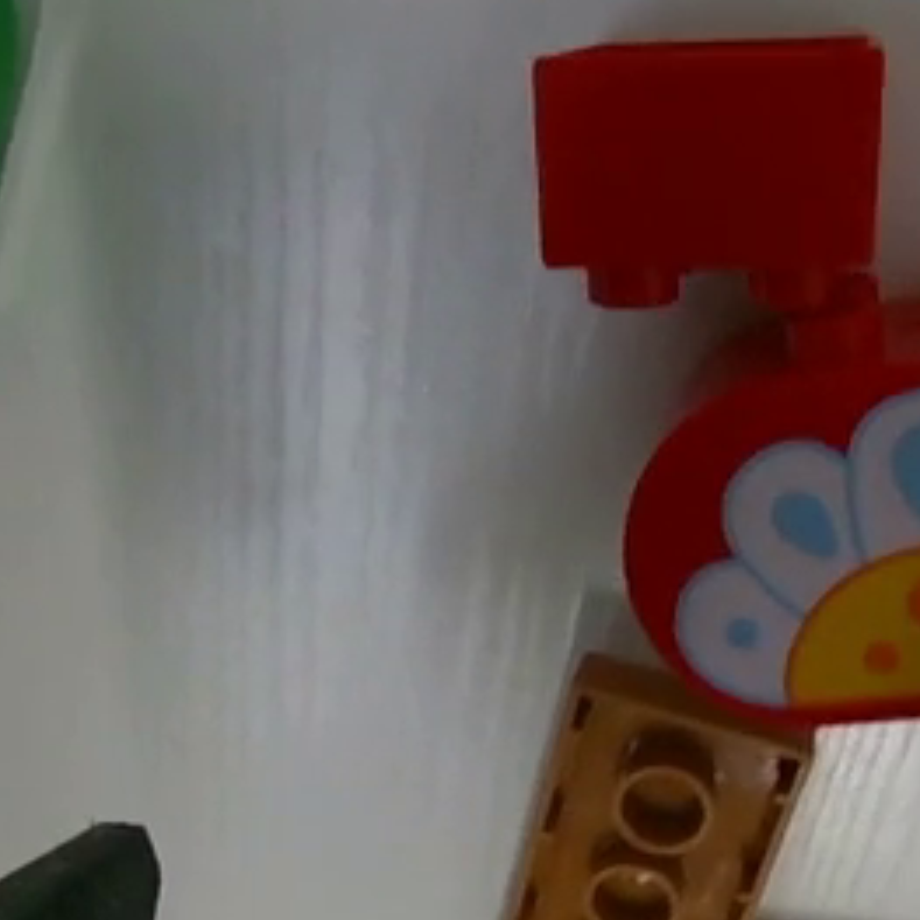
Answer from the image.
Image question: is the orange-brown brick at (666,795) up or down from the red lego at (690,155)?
down
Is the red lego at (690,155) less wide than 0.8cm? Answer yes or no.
No
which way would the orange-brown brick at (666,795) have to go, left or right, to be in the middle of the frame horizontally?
left
